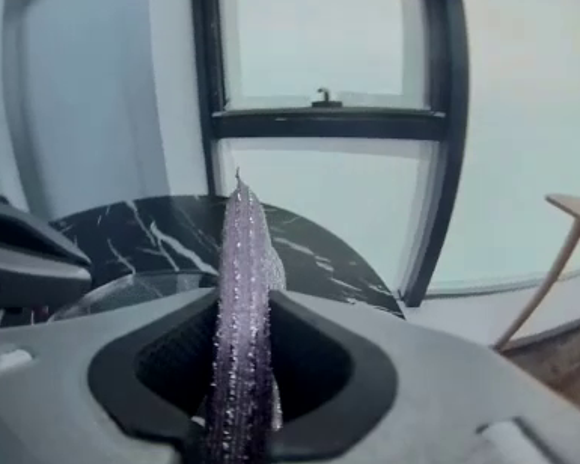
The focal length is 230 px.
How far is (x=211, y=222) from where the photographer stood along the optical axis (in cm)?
47.3

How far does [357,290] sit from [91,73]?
87.4cm

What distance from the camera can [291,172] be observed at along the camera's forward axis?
2.894 ft

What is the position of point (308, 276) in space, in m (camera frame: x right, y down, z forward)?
(0.027, 0.066, 0.346)

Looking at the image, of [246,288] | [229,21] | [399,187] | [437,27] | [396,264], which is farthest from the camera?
[396,264]

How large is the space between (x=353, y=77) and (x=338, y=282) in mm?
739

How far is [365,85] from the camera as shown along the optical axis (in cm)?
71.0

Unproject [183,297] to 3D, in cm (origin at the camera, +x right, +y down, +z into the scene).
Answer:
(-4.5, 3.0, 9.2)

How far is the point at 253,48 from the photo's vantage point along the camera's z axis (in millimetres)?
654

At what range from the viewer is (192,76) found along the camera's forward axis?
587 mm

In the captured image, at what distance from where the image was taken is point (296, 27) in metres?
0.61

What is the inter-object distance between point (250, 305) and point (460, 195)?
3.429 feet

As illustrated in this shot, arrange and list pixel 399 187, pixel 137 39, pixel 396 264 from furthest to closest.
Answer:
pixel 396 264 → pixel 399 187 → pixel 137 39

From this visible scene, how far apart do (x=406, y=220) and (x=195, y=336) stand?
1031mm

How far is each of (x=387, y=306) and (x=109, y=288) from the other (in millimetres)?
383

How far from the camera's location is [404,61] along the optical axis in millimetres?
648

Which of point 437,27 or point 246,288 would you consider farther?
point 437,27

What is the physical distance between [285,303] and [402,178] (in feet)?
3.00

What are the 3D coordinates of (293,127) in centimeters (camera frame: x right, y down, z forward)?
(1.9, -36.6, 74.5)

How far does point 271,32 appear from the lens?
2.028 feet

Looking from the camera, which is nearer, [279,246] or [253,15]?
[279,246]

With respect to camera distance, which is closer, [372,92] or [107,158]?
[107,158]

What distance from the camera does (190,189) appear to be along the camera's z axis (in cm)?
70.9
